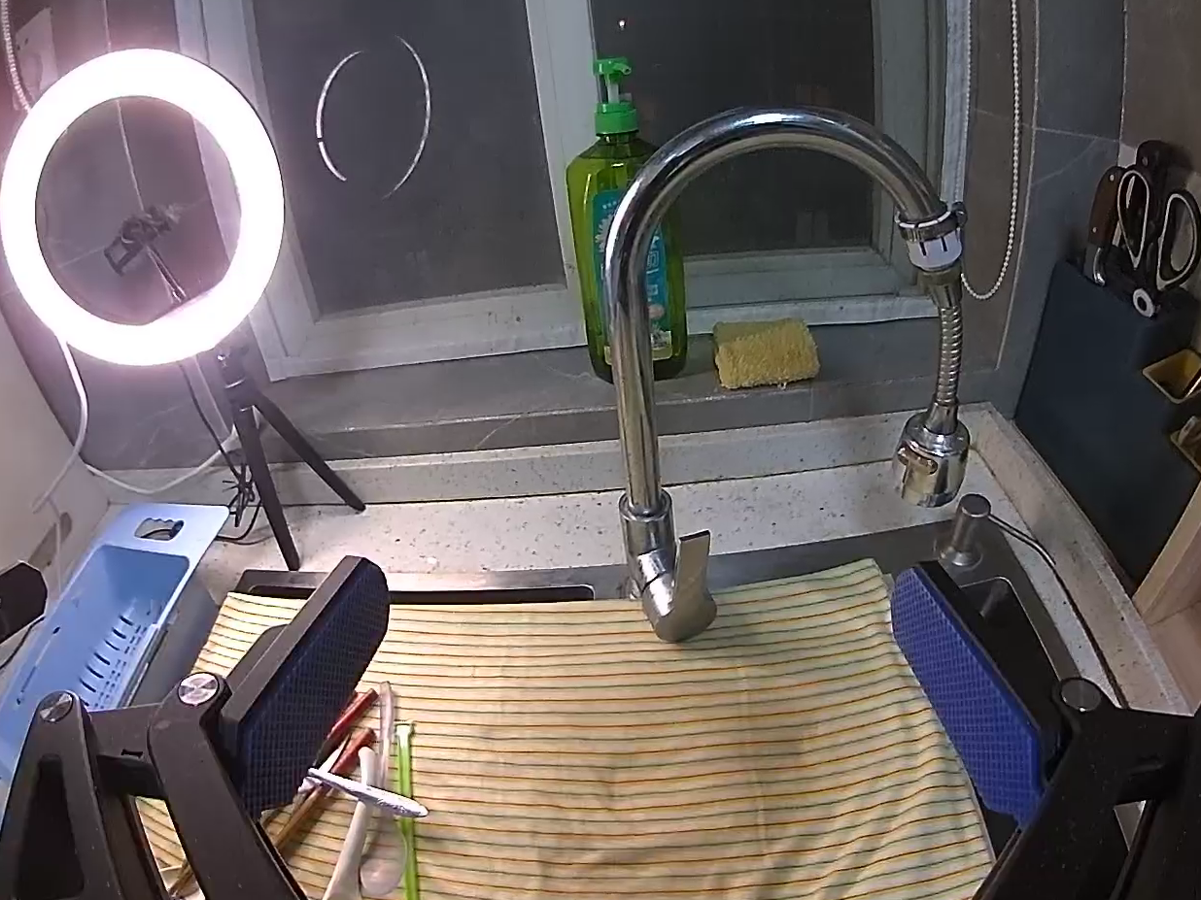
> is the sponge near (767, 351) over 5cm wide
yes
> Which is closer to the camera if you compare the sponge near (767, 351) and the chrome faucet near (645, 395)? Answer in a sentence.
Comparing the sponge near (767, 351) and the chrome faucet near (645, 395), the smaller distance from the camera belongs to the chrome faucet.
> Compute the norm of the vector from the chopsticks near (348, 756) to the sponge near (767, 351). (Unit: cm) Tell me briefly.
Straight-line distance, the chopsticks near (348, 756) to the sponge near (767, 351): 46.4cm.
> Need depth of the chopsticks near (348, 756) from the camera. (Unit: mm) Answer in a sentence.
From the viewpoint of this photo, the chopsticks near (348, 756) is 295mm away.
